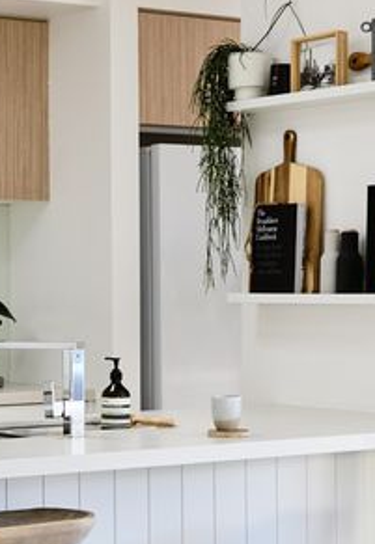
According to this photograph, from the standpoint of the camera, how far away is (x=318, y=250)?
4613 millimetres

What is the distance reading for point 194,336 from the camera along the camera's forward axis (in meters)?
5.53

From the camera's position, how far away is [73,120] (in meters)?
5.69

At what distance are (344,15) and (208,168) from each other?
2.15 feet

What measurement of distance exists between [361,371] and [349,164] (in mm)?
614

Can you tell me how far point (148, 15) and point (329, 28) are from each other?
1.13m

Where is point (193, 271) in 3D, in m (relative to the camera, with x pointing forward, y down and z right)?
(5.50, 0.00, 0.02)

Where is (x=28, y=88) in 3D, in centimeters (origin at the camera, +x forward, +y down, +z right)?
(580, -69, -60)

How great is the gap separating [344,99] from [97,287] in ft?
4.68

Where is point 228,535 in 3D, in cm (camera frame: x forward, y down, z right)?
(393, 68, 11)

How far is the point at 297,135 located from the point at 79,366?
1214mm

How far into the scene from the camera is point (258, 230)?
472 cm

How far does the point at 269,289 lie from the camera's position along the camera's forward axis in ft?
15.3

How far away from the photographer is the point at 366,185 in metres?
4.49

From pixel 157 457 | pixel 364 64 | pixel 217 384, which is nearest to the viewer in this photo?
pixel 157 457

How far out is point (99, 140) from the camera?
5.53 metres

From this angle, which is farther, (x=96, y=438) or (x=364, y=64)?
(x=364, y=64)

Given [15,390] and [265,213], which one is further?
[15,390]

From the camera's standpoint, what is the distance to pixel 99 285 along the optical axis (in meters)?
5.52

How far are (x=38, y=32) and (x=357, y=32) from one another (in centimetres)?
169

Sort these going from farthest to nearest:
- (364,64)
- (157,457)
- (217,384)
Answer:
1. (217,384)
2. (364,64)
3. (157,457)

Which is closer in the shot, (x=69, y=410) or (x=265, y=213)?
(x=69, y=410)

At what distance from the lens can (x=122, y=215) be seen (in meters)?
5.46
